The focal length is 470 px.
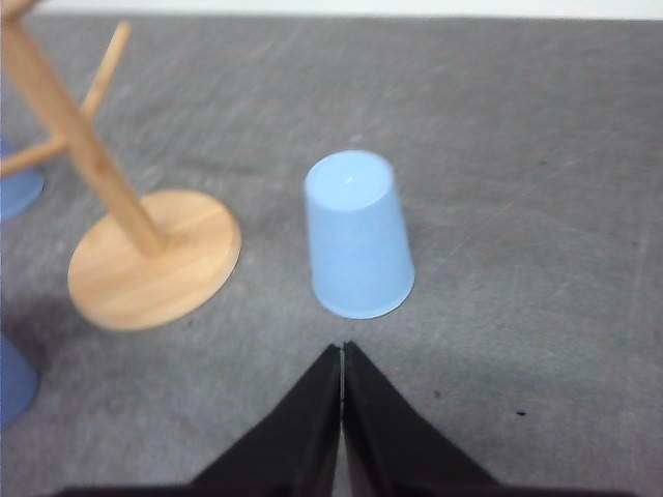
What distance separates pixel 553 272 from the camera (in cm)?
36.4

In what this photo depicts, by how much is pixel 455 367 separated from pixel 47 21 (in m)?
0.88

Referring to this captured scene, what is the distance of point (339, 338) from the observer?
34.9 centimetres

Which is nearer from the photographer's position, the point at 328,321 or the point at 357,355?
the point at 357,355

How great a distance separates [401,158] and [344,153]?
0.538 ft

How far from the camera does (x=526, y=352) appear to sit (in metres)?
0.33

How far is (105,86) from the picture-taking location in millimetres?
332

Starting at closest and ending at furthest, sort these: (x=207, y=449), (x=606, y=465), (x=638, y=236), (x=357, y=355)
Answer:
1. (x=357, y=355)
2. (x=606, y=465)
3. (x=207, y=449)
4. (x=638, y=236)

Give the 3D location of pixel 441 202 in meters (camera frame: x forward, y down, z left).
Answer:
(0.425, -0.041, -0.092)

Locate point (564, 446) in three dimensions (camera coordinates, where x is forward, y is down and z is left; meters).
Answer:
(0.286, 0.121, -0.136)

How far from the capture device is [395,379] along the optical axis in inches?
12.75

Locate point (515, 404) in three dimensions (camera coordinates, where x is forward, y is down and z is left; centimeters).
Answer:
(30.5, 10.2, -11.3)

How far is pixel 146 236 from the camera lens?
15.23 inches

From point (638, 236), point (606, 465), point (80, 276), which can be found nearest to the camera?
point (606, 465)

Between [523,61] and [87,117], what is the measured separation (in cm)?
46.8

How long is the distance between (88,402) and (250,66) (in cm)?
44.8

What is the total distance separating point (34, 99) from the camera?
0.931 feet

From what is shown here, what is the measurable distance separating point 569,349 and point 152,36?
69.3cm

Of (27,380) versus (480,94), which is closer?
(27,380)

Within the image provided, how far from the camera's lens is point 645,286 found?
1.143 feet

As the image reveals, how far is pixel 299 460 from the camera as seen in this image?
7.3 cm

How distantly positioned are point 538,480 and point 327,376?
0.23 m
